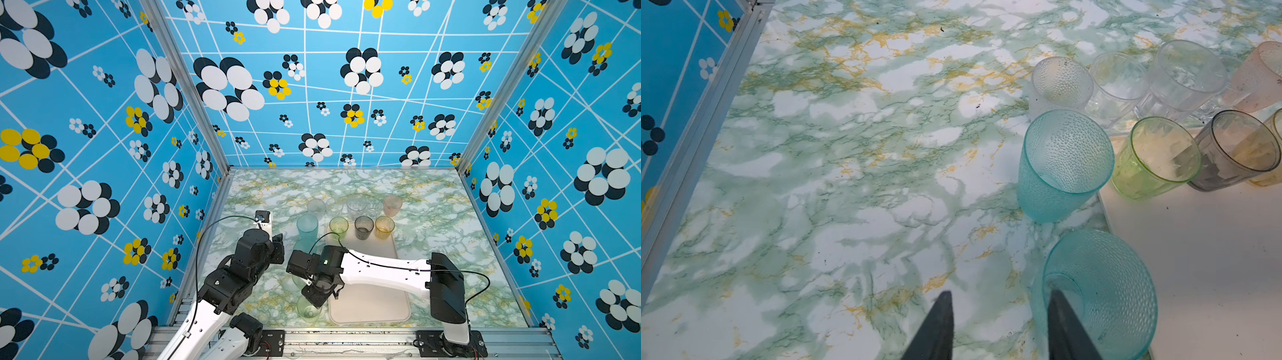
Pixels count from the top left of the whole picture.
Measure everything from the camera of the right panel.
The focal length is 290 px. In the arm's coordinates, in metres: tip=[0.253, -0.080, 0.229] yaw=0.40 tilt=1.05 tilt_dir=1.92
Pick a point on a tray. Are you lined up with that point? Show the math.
Tray: pixel (1239, 279)
Spot straight below the gripper: (975, 329)
Offset right in the image ~ 0.286 m
Offset up in the image ~ 0.041 m
Image right, in the arm's axes = (cos(yaw), sin(yaw)) = (cos(0.40), sin(0.40)) = (0.921, 0.389)
Image up, in the arm's axes = (-sin(yaw), cos(yaw)) = (-0.389, 0.921)
Move = offset right * image right + offset up * image up = 0.286 * (0.921, 0.389) + 0.041 * (-0.389, 0.921) = (0.247, 0.149) m
Goal = tip + move = (0.253, -0.080) + (0.247, 0.149) = (0.500, 0.069) m
Distance to move = sqrt(0.247**2 + 0.149**2) = 0.288 m
Lined up (within 0.02 m)? 0.288 >= 0.02, so no
